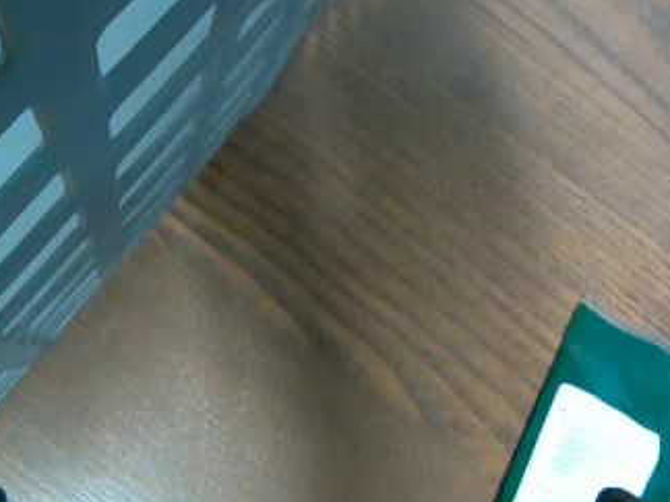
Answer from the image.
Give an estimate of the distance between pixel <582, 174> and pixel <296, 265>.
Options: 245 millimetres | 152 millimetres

152 millimetres

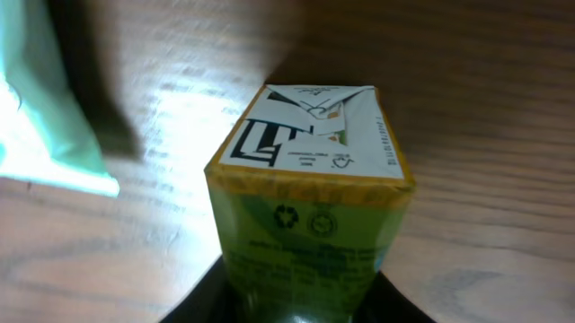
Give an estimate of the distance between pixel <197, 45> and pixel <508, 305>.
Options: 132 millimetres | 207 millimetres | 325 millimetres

207 millimetres

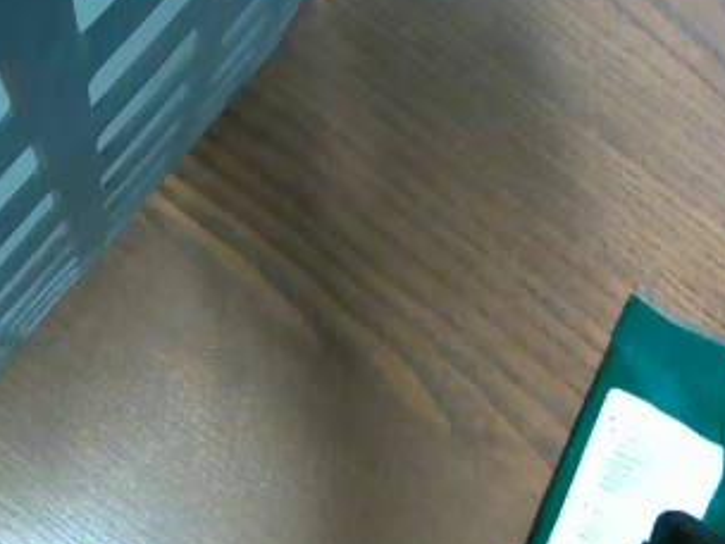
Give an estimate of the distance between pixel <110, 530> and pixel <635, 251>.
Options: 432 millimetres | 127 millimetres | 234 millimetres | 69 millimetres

234 millimetres

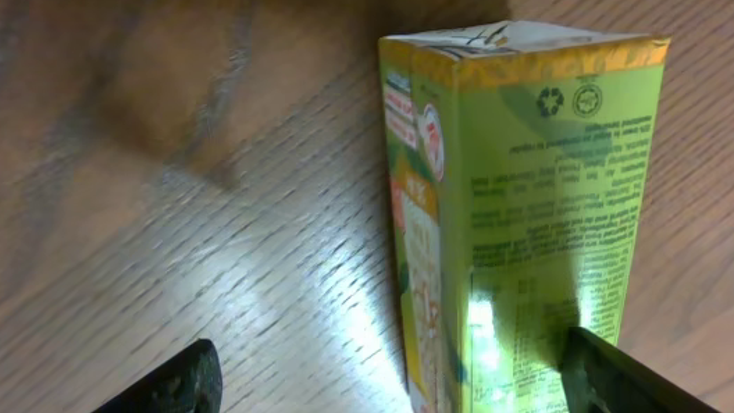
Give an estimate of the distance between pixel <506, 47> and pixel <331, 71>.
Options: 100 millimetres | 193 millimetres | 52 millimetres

52 millimetres

